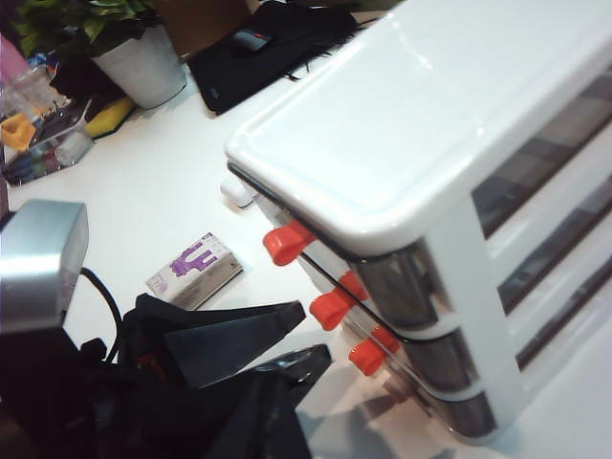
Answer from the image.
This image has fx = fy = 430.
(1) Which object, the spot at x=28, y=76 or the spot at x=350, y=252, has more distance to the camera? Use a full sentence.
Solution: Of the spot at x=28, y=76 and the spot at x=350, y=252, the camera is farther from the spot at x=28, y=76.
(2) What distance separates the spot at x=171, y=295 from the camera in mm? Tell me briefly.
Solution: The spot at x=171, y=295 sits 371 mm from the camera.
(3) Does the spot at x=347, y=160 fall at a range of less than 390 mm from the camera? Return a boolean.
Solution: true
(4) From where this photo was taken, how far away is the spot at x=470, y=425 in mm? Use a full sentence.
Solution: From the look of it, the spot at x=470, y=425 is 211 mm from the camera.
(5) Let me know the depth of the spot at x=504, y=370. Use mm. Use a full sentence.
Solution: The camera is separated from the spot at x=504, y=370 by 196 mm.
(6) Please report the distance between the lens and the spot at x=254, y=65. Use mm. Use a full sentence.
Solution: Measured from the camera, the spot at x=254, y=65 is 758 mm away.
